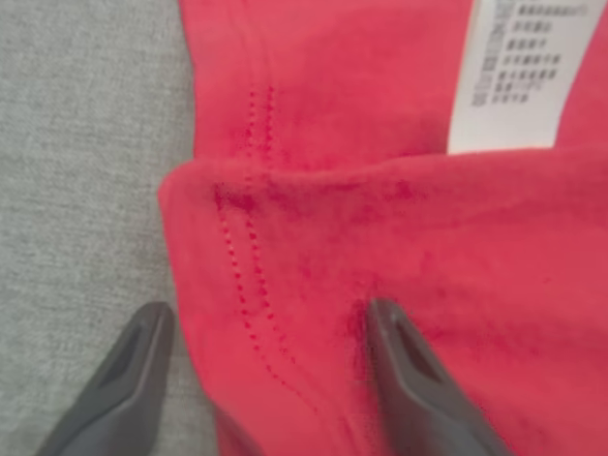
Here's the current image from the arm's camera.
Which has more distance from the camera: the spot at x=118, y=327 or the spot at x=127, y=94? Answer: spot at x=127, y=94
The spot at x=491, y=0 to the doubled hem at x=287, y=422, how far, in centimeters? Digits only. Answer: 7.8
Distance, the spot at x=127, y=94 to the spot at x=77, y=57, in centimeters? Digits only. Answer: 1.7
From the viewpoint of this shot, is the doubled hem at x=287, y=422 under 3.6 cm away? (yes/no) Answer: no
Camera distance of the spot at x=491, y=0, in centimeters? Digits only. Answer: 8.9
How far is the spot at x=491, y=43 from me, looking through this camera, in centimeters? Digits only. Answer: 9.4
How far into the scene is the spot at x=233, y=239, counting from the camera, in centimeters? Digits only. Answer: 9.6
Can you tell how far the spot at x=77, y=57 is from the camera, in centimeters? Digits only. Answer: 12.2
